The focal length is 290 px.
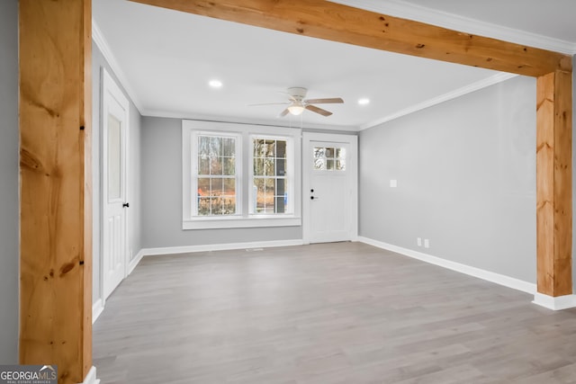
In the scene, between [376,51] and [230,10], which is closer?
[230,10]

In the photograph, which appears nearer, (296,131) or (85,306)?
(85,306)

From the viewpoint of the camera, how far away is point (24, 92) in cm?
152

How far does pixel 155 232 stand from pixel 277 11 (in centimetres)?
439

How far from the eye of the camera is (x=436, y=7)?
7.41 feet

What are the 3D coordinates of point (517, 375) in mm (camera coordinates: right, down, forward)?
(1401, 1123, 1779)

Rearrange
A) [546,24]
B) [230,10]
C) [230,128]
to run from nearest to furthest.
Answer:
1. [230,10]
2. [546,24]
3. [230,128]

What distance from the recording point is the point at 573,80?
2.89 m

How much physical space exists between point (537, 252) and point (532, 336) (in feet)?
3.54

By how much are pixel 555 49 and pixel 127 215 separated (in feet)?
16.8

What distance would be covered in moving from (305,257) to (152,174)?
304cm

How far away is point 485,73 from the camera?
3.46 m

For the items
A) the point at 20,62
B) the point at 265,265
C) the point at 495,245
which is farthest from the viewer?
the point at 265,265

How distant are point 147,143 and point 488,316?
17.5 ft

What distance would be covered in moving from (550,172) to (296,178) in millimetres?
3945

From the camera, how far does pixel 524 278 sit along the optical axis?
3303mm

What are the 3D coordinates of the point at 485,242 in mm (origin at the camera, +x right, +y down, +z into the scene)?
(2540, 648, 3740)

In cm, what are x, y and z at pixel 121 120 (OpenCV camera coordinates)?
(-208, -90, 364)

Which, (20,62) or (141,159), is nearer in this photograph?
(20,62)

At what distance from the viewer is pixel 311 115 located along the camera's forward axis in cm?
532

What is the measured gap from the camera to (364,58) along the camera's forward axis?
9.99 ft

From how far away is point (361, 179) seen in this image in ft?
21.0

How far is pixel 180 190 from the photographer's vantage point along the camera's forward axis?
17.4 ft
